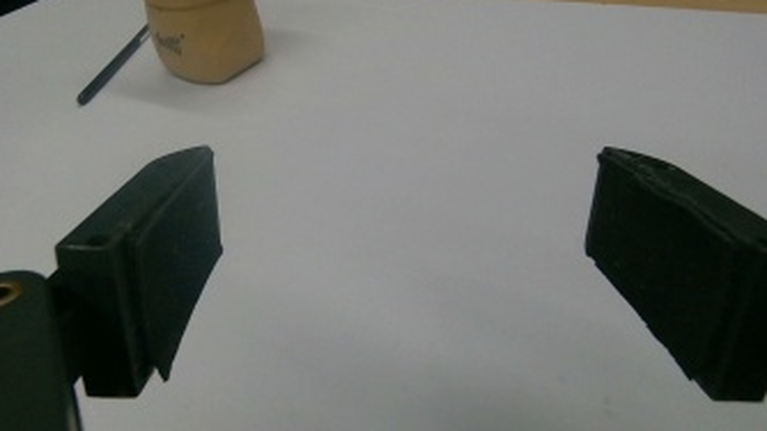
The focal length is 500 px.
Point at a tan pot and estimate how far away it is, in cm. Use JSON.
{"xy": [203, 14], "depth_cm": 32.6}
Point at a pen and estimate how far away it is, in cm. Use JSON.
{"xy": [95, 85], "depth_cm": 37.5}
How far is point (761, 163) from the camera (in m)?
0.224
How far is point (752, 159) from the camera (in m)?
0.228
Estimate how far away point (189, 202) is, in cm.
8.6
